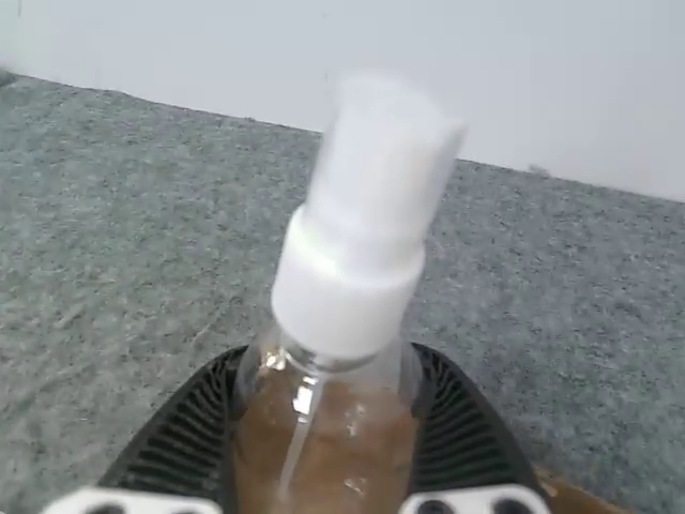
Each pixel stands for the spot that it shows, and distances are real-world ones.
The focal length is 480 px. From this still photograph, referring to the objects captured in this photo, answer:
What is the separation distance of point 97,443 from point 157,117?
0.742ft

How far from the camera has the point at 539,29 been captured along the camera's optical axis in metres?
0.276

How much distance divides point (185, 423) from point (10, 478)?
130 mm

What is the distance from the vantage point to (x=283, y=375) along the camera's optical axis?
0.352 ft

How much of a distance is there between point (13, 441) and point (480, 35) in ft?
1.005

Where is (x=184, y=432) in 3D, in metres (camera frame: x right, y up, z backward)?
(-0.032, -0.033, -0.093)

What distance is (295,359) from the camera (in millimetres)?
106

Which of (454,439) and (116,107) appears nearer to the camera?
(454,439)

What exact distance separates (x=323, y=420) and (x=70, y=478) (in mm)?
127

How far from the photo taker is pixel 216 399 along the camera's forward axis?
104 millimetres

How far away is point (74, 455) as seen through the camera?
0.182 metres

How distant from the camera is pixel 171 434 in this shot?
0.301 feet

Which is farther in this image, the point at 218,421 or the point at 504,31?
the point at 504,31

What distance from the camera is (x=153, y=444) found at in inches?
3.50

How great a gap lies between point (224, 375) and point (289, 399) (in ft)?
0.057

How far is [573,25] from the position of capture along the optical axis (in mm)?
269

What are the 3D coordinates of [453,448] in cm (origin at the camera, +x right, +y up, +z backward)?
(1.9, -3.7, -9.3)

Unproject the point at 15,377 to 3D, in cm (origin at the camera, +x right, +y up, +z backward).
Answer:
(-14.1, -5.0, -20.3)

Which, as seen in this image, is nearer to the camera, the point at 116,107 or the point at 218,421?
the point at 218,421

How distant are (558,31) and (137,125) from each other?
10.59 inches

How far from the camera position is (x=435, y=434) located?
3.83 inches
